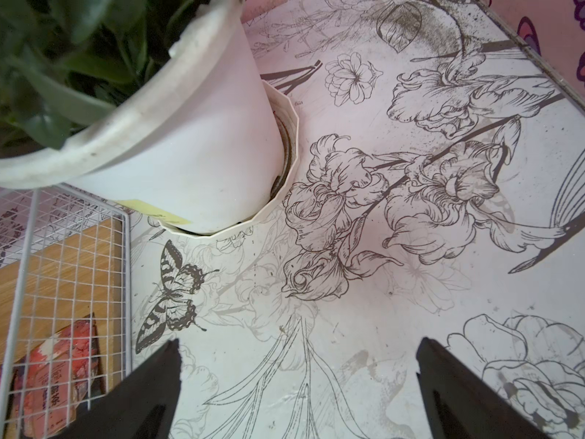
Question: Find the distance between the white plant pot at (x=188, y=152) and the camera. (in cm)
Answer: about 12.9 centimeters

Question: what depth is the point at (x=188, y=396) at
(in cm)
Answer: about 19.4 centimeters

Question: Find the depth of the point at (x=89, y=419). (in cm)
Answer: about 6.4 centimeters

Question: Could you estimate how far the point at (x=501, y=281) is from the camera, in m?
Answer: about 0.164 meters

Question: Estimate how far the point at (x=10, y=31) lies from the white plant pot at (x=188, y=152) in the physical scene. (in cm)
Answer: about 7.0 centimeters

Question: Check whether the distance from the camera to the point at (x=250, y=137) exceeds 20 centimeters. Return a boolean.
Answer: false

